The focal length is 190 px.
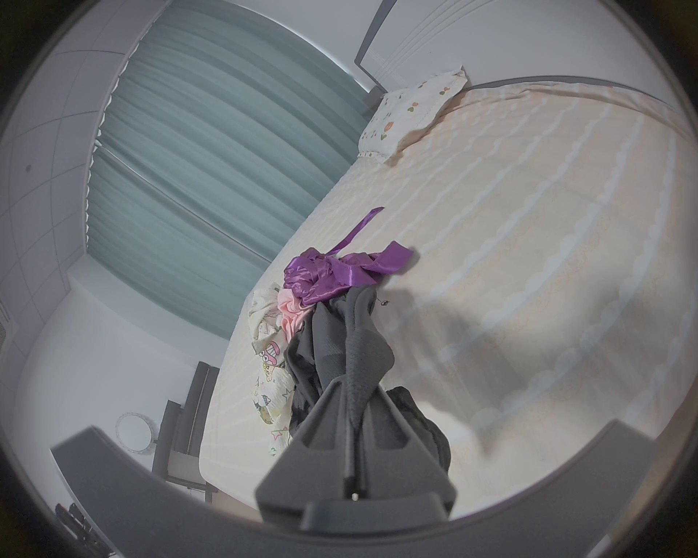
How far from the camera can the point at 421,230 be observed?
0.307m

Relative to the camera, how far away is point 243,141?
113.7cm

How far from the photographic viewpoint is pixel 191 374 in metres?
1.968

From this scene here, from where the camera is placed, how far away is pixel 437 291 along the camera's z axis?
0.229 meters

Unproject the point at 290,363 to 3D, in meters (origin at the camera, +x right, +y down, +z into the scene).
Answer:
(-0.105, 0.150, 0.312)

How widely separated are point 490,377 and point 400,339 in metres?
0.119

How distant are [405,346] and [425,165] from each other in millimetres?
425

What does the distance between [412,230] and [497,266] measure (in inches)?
6.83

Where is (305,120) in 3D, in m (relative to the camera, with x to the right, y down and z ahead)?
(-0.325, -1.198, 1.136)

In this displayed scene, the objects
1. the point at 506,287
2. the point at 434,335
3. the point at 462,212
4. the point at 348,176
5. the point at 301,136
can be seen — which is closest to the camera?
the point at 506,287

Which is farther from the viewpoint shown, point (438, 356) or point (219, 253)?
point (219, 253)

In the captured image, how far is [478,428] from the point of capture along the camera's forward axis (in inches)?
4.56

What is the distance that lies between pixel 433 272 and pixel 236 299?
2.368 m

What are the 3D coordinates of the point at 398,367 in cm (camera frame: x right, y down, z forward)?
(6.1, 10.8, 21.4)

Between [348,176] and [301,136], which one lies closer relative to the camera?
[348,176]

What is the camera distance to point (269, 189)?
141.0cm

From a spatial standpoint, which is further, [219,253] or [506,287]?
[219,253]

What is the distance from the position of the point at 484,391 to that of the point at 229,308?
2.637 metres

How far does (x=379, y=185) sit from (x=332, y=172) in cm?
107.1

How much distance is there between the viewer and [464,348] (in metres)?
0.167

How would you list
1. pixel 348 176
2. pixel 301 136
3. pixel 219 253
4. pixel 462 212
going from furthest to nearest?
pixel 219 253 > pixel 301 136 > pixel 348 176 > pixel 462 212

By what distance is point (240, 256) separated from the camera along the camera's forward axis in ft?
5.700

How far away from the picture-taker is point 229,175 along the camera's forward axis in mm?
1271
